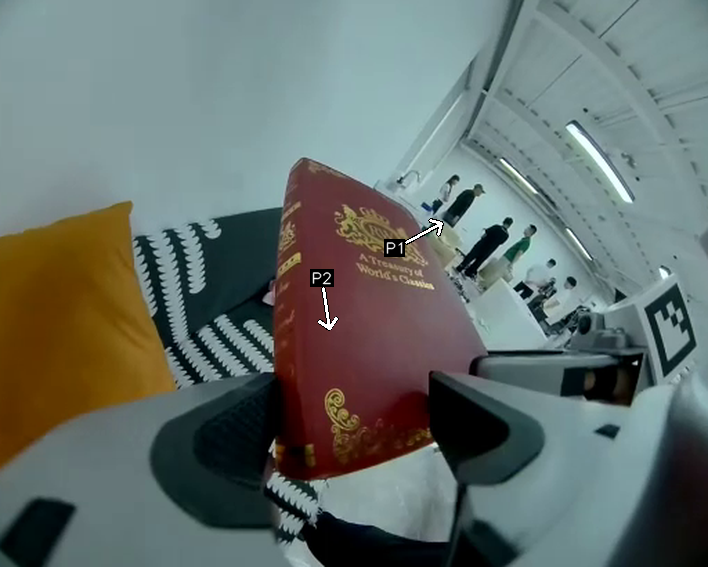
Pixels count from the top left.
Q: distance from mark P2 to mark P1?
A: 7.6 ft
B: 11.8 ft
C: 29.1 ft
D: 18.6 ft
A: B
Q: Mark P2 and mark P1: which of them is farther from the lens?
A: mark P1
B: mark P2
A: A
